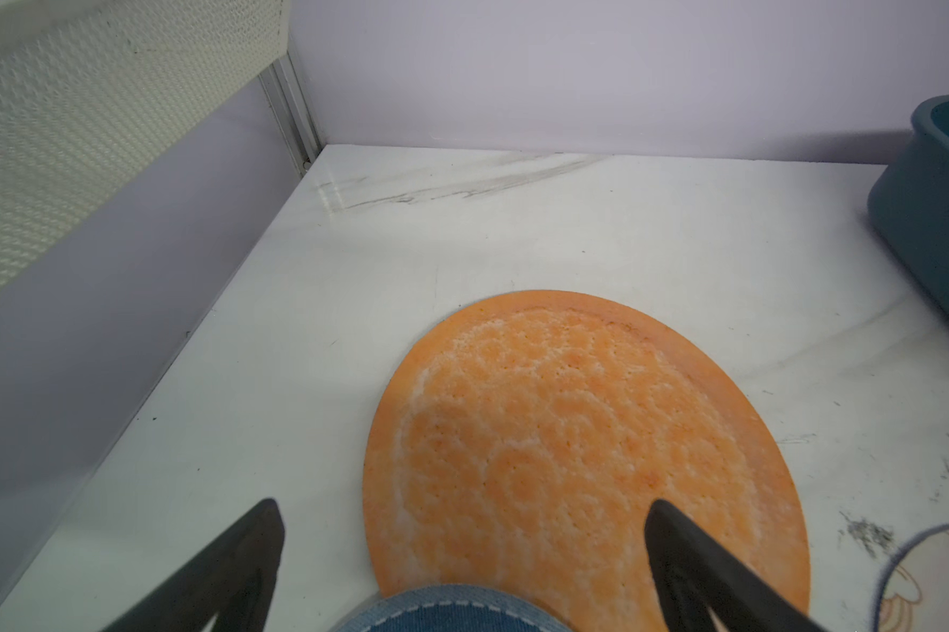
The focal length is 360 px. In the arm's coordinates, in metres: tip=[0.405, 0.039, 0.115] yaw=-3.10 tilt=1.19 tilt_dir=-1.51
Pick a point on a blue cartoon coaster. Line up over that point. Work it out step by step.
Blue cartoon coaster: pixel (453, 611)
Going straight down, the gripper lands at: (481, 574)
Error right in the picture ~ -0.013 m
Error up in the picture ~ -0.012 m
Picture right, in the arm's axes = (cos(yaw), sin(yaw)) = (cos(-3.10), sin(-3.10)) = (-0.999, -0.042)
Picture up, in the arm's axes = (-sin(yaw), cos(yaw)) = (0.042, -0.999)
Move = error right * picture right + error up * picture up = -0.013 * (-0.999, -0.042) + (-0.012) * (0.042, -0.999) = (0.012, 0.013) m
New position = tip + move = (0.405, 0.039) + (0.012, 0.013) = (0.417, 0.052) m
Length of the move = sqrt(0.012**2 + 0.013**2) = 0.018 m
Lined up before moving (within 0.02 m)? 0.018 < 0.02, so yes
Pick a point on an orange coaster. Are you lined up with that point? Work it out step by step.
Orange coaster: pixel (557, 413)
Going straight down, the gripper lands at: (481, 574)
Error right in the picture ~ 0.044 m
Error up in the picture ~ 0.070 m
Picture right, in the arm's axes = (cos(yaw), sin(yaw)) = (cos(-3.10), sin(-3.10)) = (-0.999, -0.042)
Picture up, in the arm's axes = (-sin(yaw), cos(yaw)) = (0.042, -0.999)
Move = error right * picture right + error up * picture up = 0.044 * (-0.999, -0.042) + 0.070 * (0.042, -0.999) = (-0.041, -0.072) m
New position = tip + move = (0.405, 0.039) + (-0.041, -0.072) = (0.364, -0.033) m
Length of the move = sqrt((-0.041)**2 + (-0.072)**2) = 0.083 m
Lined up (within 0.02 m)? 0.083 >= 0.02, so no
